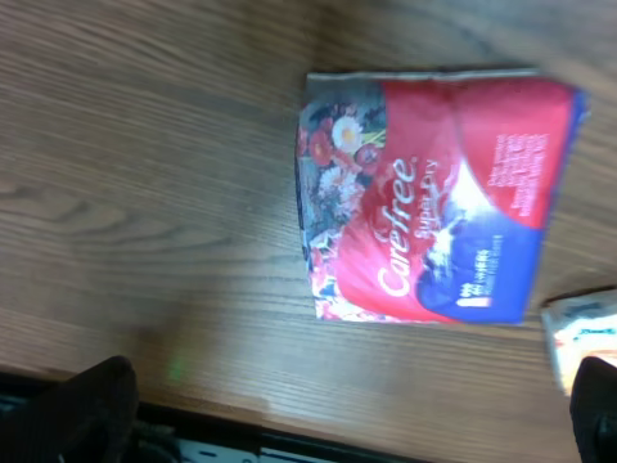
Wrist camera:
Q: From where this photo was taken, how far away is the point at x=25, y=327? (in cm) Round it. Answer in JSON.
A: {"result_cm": 36}
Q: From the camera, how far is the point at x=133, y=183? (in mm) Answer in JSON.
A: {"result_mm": 269}
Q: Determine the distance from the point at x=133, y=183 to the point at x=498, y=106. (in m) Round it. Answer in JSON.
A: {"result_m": 0.21}
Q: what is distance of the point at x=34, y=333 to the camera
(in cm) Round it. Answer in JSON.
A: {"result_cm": 36}
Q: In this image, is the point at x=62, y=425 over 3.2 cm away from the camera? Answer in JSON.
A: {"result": true}
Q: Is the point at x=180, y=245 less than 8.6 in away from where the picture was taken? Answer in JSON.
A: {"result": false}
